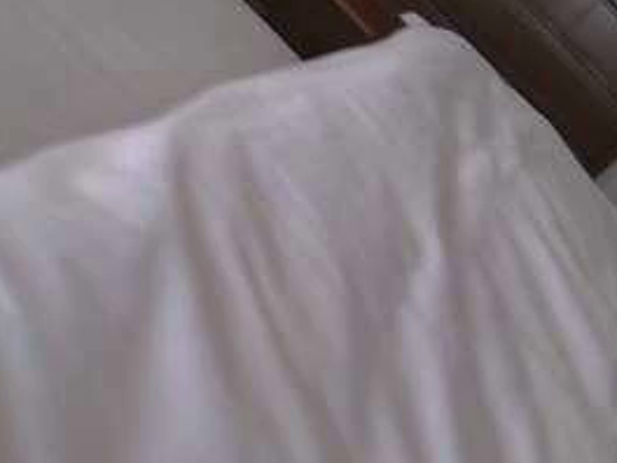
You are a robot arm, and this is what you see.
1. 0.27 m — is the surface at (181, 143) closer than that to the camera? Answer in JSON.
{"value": false}
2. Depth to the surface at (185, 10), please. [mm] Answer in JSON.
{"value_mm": 1309}
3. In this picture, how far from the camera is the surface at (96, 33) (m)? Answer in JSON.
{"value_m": 1.028}
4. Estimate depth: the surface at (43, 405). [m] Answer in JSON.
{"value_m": 0.280}
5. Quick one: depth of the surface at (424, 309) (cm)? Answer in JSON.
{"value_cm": 59.4}
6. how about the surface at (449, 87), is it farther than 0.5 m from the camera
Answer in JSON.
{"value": true}
